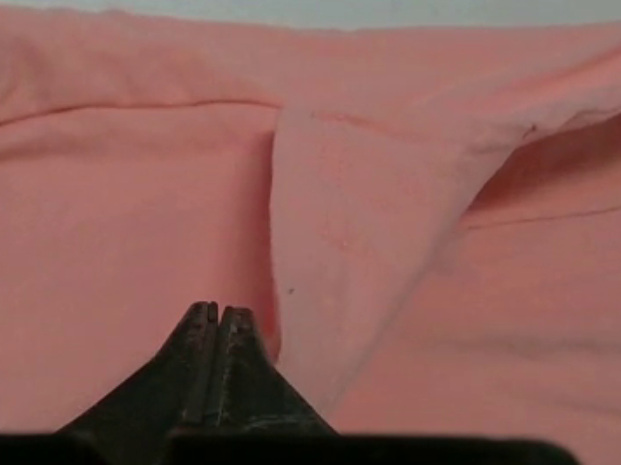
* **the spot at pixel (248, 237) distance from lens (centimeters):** 25.0
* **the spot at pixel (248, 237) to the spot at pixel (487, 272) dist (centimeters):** 11.4
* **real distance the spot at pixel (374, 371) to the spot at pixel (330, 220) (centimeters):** 6.6
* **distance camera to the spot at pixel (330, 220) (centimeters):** 24.6
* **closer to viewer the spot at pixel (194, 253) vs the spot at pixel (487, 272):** spot at pixel (194, 253)
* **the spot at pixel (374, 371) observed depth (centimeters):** 27.0
